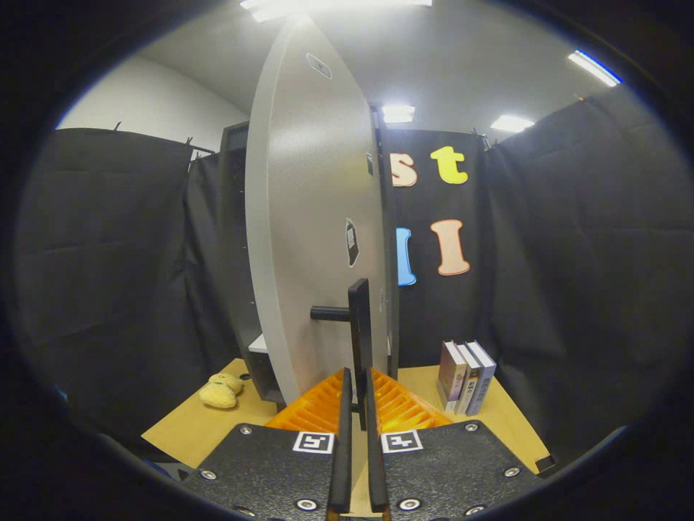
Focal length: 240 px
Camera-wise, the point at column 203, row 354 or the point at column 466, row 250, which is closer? the point at column 203, row 354
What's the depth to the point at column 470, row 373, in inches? 18.2 inches
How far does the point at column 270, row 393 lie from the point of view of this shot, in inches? 20.8 inches
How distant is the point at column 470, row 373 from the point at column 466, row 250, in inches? 34.1 inches
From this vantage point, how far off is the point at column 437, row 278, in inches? 46.2 inches
